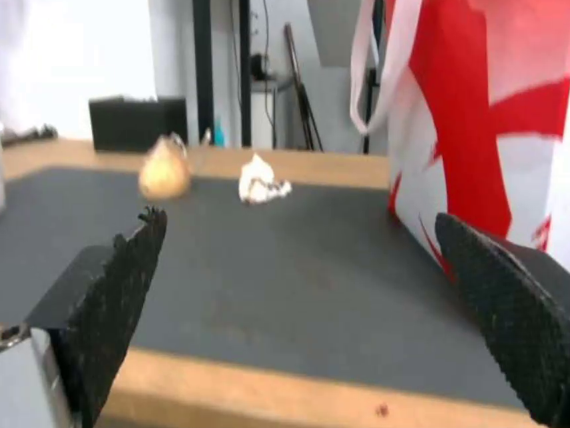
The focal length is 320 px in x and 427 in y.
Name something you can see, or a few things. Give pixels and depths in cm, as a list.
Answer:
- black tissue box (135, 123): 77.5 cm
- crumpled white tissue (260, 181): 55.4 cm
- dark grey mat (275, 275): 37.2 cm
- light-wood table (275, 388): 25.2 cm

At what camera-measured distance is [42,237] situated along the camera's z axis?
1.424ft

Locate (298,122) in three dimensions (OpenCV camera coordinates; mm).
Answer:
(123, -633, 3019)

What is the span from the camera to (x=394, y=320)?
315 millimetres

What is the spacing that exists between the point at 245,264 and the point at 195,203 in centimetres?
19.0

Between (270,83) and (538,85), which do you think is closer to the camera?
(538,85)

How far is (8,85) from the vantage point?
37.02 inches

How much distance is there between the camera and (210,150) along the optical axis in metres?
0.847

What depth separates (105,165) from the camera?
2.364 ft

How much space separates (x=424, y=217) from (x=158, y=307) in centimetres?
28.2

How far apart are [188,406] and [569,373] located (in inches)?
9.06

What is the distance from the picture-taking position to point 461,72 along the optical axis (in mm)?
268

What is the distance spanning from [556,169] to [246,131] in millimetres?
1406

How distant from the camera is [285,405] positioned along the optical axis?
0.241m

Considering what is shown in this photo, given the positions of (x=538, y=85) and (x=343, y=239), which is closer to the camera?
(x=538, y=85)

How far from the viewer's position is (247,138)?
1581mm

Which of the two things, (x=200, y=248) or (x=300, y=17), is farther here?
(x=300, y=17)

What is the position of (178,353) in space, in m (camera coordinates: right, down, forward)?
(-0.091, 0.089, 0.276)
